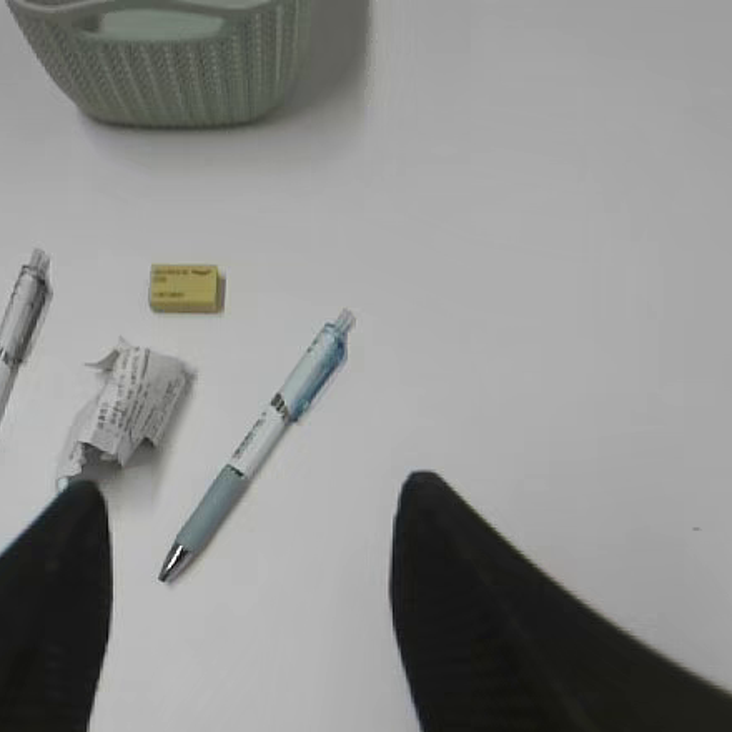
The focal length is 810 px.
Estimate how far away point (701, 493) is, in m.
0.34
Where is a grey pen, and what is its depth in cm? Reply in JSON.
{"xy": [30, 298], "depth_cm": 38.6}
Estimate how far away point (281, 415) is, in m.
0.35
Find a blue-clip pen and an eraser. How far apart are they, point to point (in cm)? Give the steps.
Blue-clip pen: at (326, 353), depth ≈ 36.5 cm
Eraser: at (182, 290), depth ≈ 38.1 cm
Offset in the image plane ≈ 7.3 cm
Depth offset = 38.1 − 36.5 = 1.6 cm
Straight-line distance = √(offset in the image plane² + depth offset²) = √(7.3² + 1.6²) = 7.5 cm
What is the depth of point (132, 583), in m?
0.34
